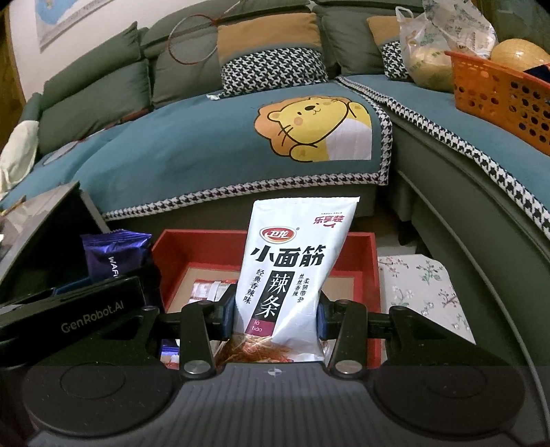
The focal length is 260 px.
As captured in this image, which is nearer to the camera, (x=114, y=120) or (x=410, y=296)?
(x=410, y=296)

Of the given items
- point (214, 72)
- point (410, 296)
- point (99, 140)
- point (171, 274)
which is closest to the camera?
point (410, 296)

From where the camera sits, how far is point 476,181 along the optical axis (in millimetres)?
264

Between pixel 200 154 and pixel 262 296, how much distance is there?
0.419 meters

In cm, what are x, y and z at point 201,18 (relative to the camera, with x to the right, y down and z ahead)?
(-30.6, -89.9, 76.2)

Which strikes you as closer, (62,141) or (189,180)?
(189,180)

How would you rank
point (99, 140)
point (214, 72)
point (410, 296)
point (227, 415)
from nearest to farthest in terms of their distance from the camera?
point (227, 415) < point (410, 296) < point (99, 140) < point (214, 72)

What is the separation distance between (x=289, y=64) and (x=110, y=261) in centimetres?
74.5

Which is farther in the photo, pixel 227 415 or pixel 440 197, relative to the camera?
pixel 440 197

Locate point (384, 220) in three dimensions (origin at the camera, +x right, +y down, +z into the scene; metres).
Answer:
(0.301, -0.032, 0.659)

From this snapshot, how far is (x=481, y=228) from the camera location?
0.273 meters

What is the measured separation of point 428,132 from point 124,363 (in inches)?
18.68

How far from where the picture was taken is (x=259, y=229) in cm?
14.4

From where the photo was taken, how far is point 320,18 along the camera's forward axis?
2.396 ft

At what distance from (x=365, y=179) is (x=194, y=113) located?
44.8 cm

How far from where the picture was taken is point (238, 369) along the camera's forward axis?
5.6 centimetres

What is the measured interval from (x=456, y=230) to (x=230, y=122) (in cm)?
45.1

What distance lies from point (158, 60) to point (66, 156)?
58.9 cm

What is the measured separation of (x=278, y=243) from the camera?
0.437 ft

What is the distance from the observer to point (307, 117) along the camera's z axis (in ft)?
1.467

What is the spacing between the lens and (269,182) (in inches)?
19.84

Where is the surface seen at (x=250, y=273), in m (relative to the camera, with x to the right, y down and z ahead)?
(-0.012, 0.021, 0.127)

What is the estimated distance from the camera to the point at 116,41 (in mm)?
806
